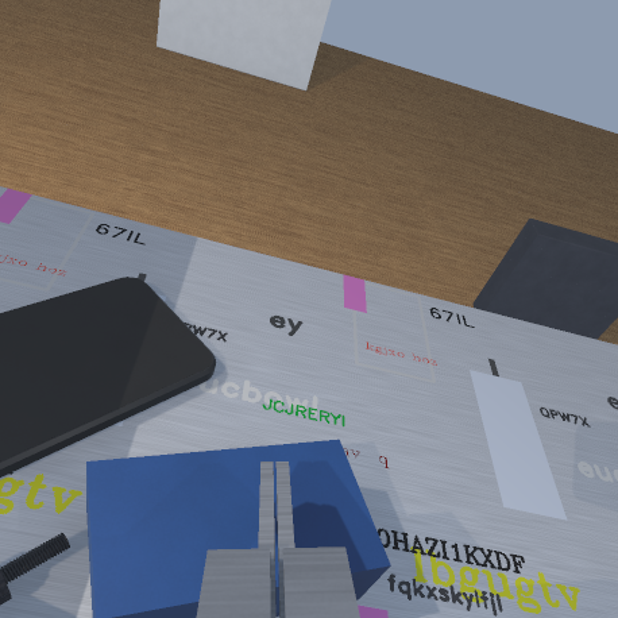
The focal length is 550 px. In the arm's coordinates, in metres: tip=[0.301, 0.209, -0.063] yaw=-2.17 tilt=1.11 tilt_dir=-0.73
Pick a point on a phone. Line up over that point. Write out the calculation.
Phone: at (31, 386)
Where the gripper would land if it went straight down: (266, 505)
Offset right in the picture: about -0.089 m
Offset up in the picture: about 0.053 m
Picture right, in the arm's axes = (cos(yaw), sin(yaw)) = (cos(-2.17), sin(-2.17)) = (-0.564, -0.826)
Picture up, in the arm's axes = (-sin(yaw), cos(yaw)) = (0.826, -0.564)
Move = offset right * picture right + offset up * picture up = -0.089 * (-0.564, -0.826) + 0.053 * (0.826, -0.564) = (0.094, 0.044) m
Target = tip + move = (0.301, 0.209) + (0.094, 0.044) = (0.395, 0.253) m
Length of the move = sqrt(0.094^2 + 0.044^2) = 0.104 m
Lined up before moving (within 0.02 m)? 0.104 >= 0.02, so no
